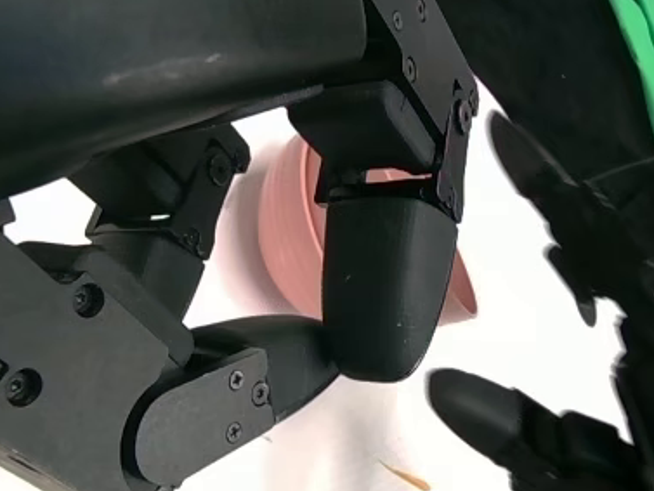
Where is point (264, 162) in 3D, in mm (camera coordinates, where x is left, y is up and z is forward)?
(32, 44, 365)

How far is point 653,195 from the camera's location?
3.148 ft

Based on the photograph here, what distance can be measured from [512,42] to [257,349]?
0.783m

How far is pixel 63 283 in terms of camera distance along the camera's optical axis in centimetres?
8.8

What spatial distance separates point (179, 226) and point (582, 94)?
84.1 cm

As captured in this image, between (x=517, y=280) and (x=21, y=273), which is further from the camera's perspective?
(x=517, y=280)

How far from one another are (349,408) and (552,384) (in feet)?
0.912

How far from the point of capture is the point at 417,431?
15.66 inches

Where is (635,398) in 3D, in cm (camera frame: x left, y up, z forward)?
(-11.5, -5.7, 24.7)

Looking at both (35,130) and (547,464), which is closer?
(35,130)

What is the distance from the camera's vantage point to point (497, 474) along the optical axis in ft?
1.490

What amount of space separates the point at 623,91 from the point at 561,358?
0.437 metres

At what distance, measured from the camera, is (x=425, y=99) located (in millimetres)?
131

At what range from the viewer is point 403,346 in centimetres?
13.6

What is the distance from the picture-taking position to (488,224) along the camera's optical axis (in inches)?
21.84

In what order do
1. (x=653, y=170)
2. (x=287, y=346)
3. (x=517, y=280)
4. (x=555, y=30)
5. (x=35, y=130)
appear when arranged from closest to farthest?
(x=35, y=130)
(x=287, y=346)
(x=517, y=280)
(x=555, y=30)
(x=653, y=170)

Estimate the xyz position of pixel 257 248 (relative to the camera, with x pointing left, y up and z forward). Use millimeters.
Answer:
(33, -2, 340)

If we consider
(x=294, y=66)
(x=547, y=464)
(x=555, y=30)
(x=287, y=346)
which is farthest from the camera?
(x=555, y=30)

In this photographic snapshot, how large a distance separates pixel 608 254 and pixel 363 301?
0.499 feet

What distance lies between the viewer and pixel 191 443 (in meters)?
0.107

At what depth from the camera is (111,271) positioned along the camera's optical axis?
9.5 centimetres

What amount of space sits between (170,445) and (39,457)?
0.022m

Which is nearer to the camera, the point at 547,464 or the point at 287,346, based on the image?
the point at 287,346
